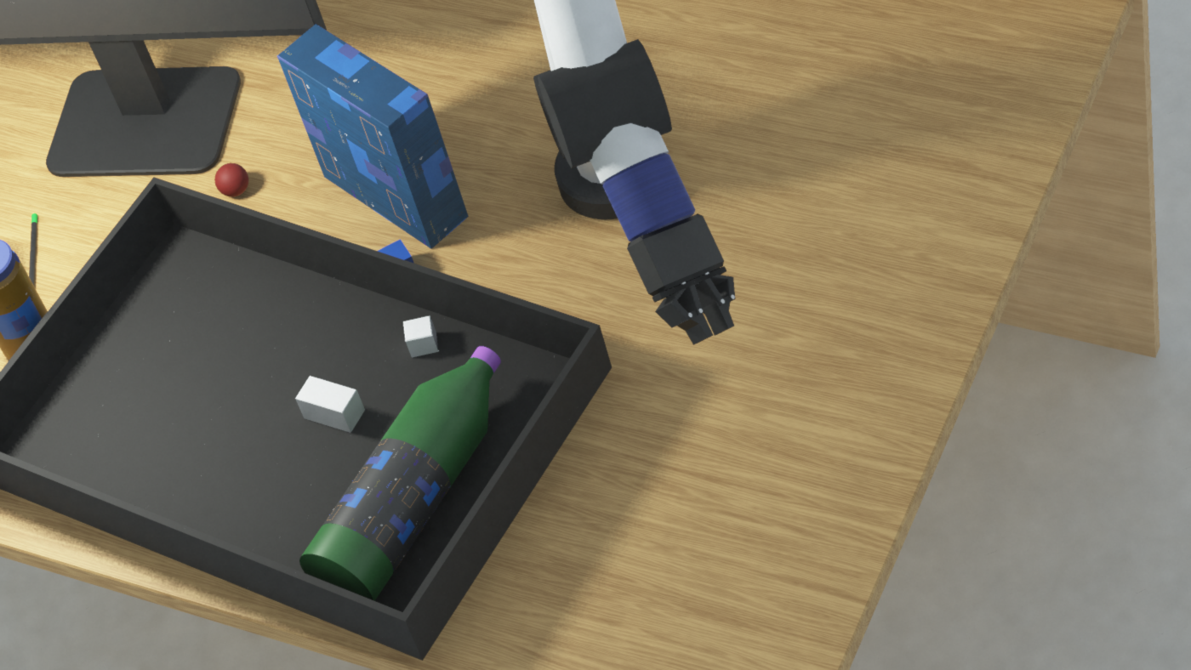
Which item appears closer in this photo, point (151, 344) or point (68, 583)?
point (151, 344)

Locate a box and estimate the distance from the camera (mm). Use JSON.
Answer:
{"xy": [373, 135], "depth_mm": 3011}

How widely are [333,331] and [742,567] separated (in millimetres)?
580

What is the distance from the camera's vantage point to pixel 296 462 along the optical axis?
2.964 meters

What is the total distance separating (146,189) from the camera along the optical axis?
315.9cm

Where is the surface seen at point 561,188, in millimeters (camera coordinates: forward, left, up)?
(3102, 38, 166)

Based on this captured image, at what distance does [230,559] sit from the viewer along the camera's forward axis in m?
2.833

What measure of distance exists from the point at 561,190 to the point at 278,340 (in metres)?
0.361

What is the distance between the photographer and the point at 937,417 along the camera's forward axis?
285.1 cm

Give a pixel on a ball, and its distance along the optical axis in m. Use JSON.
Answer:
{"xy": [231, 179], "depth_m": 3.201}

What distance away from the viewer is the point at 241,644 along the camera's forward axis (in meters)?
3.690

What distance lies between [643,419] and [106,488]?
59.3 cm

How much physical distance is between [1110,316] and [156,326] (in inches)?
51.68

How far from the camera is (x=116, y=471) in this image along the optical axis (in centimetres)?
300.2

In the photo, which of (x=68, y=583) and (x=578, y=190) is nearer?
(x=578, y=190)

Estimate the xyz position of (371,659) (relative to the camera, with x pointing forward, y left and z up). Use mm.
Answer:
(2800, 229, -331)

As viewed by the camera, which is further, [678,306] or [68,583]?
[68,583]

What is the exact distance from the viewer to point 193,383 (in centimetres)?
305.9

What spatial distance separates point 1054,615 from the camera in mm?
3490
